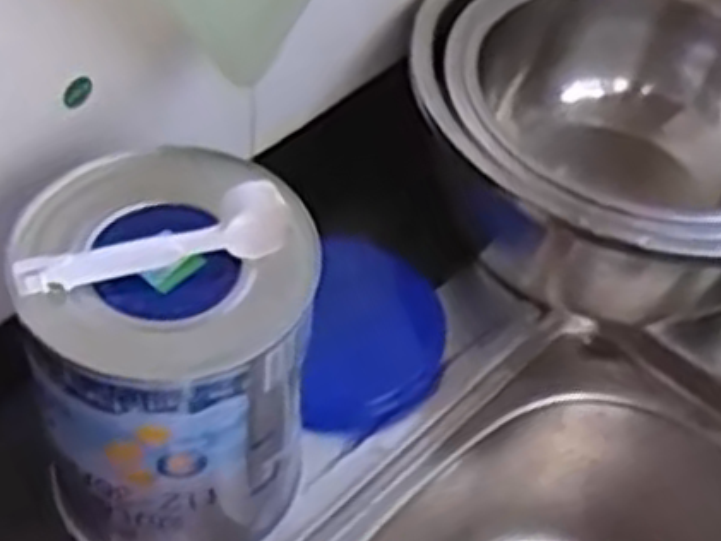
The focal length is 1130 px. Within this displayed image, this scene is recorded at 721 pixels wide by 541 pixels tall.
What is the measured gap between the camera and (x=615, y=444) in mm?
689

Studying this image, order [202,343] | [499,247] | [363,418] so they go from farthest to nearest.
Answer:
[499,247], [363,418], [202,343]

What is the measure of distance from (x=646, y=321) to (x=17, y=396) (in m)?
0.36

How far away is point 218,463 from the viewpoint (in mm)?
471

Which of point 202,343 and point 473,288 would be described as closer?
point 202,343

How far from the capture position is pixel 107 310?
0.45 metres

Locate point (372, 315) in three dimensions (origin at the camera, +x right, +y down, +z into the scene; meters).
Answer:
(0.006, 0.026, 0.652)

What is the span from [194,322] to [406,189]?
33.7 centimetres

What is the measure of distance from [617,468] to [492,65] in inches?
10.02

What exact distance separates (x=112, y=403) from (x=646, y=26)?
1.429 ft

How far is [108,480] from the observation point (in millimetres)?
477

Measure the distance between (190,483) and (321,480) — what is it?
13.9 centimetres

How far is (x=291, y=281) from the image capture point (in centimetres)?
44.8

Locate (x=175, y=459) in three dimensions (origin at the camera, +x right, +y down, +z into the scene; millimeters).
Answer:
(-77, 79, 462)

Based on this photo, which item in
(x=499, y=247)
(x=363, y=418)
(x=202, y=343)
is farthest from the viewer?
(x=499, y=247)

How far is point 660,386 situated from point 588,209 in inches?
6.10

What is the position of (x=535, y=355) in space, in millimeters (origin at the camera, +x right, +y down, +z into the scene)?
(103, 51, 686)

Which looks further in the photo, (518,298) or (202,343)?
(518,298)

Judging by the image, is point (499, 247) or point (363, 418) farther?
point (499, 247)

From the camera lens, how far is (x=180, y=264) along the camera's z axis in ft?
1.48

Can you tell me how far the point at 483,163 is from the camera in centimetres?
62.9

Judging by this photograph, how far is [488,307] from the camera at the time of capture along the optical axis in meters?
0.69

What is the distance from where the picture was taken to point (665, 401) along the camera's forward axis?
2.237 ft
